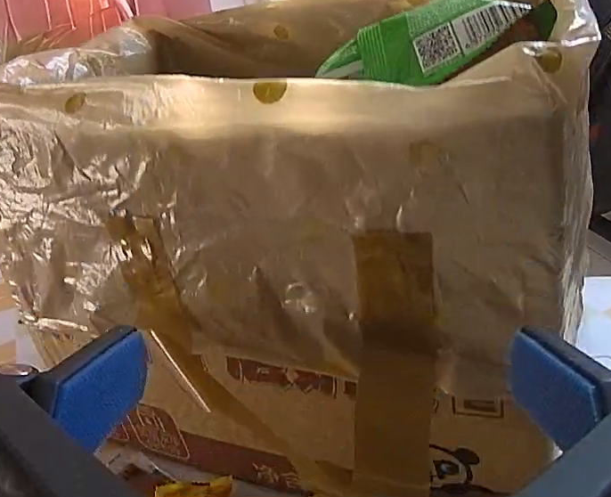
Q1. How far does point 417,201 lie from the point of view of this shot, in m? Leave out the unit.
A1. 0.199

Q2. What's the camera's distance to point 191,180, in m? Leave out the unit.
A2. 0.230

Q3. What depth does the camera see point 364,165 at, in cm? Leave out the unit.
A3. 19.8

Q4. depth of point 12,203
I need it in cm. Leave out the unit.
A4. 28.7

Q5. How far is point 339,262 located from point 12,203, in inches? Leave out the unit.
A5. 6.4

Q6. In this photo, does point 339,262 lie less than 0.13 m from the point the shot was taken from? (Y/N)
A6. N

